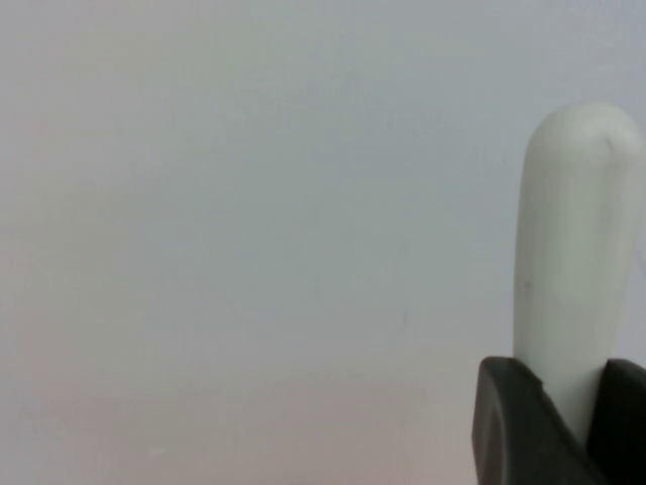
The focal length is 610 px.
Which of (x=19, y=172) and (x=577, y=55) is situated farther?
(x=577, y=55)

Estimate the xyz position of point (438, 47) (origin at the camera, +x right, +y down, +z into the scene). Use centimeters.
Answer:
(5.7, -9.6, 29.1)

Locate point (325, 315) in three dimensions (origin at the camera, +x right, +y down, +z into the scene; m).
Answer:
(0.003, 0.033, 0.311)

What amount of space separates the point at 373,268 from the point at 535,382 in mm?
211

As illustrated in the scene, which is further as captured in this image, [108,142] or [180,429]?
[180,429]

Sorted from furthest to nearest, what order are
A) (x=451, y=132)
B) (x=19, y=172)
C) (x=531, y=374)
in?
1. (x=451, y=132)
2. (x=19, y=172)
3. (x=531, y=374)

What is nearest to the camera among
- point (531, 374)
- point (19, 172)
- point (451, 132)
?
point (531, 374)

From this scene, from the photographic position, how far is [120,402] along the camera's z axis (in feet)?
0.964

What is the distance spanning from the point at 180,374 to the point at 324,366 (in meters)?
0.073

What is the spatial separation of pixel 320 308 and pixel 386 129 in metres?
0.094

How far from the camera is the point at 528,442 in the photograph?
3.22 inches

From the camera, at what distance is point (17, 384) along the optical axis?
0.911ft

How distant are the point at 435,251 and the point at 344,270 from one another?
0.168 feet

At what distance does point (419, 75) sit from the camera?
0.955 feet

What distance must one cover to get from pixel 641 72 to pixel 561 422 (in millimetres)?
300

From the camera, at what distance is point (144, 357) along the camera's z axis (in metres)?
0.290

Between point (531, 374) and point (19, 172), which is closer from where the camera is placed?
point (531, 374)

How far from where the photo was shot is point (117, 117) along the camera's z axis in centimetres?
25.2

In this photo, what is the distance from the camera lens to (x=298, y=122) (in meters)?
0.278

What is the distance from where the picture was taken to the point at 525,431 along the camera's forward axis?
0.084 meters

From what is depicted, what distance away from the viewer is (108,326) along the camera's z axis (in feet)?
0.924

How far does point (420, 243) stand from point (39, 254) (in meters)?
0.180

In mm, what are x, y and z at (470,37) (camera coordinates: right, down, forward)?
(73, -102, 295)
